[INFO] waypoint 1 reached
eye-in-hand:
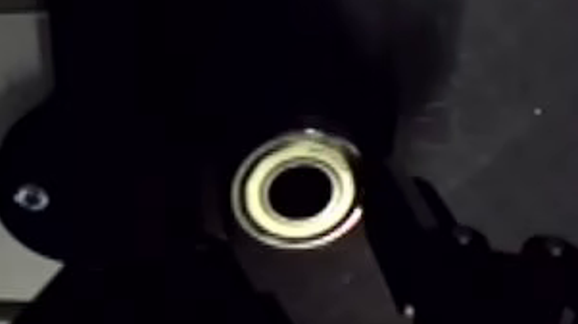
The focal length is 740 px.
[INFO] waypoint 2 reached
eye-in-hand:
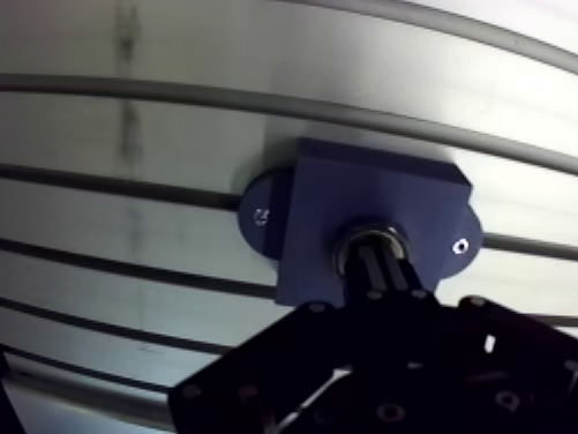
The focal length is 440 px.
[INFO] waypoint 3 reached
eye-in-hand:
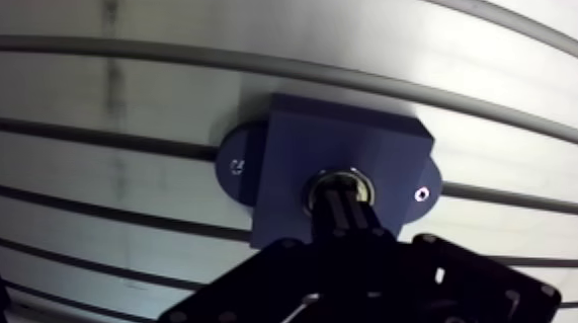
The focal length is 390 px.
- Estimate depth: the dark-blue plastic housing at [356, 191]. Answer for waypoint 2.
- 17.9 centimetres
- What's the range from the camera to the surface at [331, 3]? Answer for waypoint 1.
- 16.7 centimetres
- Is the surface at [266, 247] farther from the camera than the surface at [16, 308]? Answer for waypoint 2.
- No
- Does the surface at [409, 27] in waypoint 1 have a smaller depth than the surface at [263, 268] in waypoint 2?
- Yes
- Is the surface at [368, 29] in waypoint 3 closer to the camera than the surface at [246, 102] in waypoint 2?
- Yes
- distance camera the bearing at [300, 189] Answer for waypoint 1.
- 18.4 centimetres
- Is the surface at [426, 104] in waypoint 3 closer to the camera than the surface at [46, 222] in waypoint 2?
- Yes
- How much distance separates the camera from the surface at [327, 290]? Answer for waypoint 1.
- 21.3 centimetres
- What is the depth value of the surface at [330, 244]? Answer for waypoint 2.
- 19.0 centimetres
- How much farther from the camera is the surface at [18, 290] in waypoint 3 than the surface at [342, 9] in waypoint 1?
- 8.5 centimetres
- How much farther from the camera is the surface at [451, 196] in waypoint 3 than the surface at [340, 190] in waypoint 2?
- 3.3 centimetres
